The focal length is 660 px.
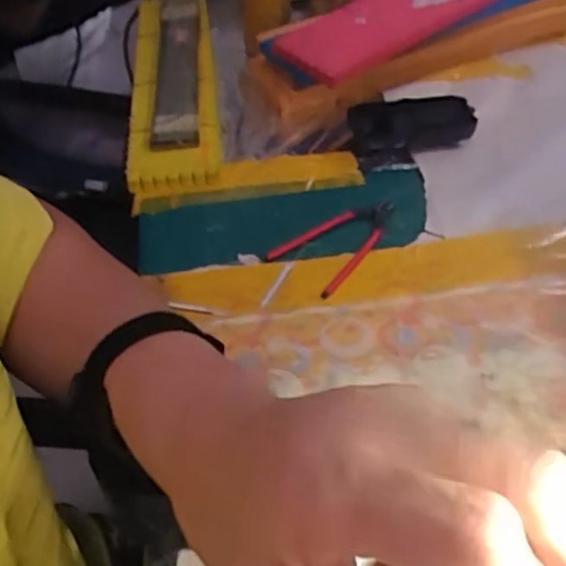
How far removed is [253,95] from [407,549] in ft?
2.003

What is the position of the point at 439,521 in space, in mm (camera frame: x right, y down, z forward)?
(37, 56, 157)

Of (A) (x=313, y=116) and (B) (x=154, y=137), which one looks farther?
(A) (x=313, y=116)

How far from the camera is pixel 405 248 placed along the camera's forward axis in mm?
525

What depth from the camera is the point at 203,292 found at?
490 mm

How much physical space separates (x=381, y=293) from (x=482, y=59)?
0.433 meters

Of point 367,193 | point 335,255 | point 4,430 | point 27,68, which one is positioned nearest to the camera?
point 4,430

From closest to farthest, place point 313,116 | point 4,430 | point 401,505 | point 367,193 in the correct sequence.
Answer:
point 401,505
point 4,430
point 367,193
point 313,116

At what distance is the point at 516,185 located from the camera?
0.613 m

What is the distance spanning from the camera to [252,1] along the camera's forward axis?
0.746 meters

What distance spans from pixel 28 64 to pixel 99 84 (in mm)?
115

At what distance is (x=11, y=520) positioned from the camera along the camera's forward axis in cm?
30.7

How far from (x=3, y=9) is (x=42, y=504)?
0.749 m

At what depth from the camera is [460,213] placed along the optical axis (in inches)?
22.86

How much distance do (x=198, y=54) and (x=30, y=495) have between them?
0.562m

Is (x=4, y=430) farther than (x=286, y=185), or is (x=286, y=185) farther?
(x=286, y=185)

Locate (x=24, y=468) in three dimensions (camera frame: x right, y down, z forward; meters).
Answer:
(-0.129, 0.092, 0.328)

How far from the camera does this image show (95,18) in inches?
40.82

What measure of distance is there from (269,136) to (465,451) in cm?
54.3

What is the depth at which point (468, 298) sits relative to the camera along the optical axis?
1.599ft

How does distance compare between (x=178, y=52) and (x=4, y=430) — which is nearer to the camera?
(x=4, y=430)

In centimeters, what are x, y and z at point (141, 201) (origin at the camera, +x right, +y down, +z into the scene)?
(-12.4, -7.2, 58.0)

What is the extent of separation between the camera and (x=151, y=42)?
29.89 inches
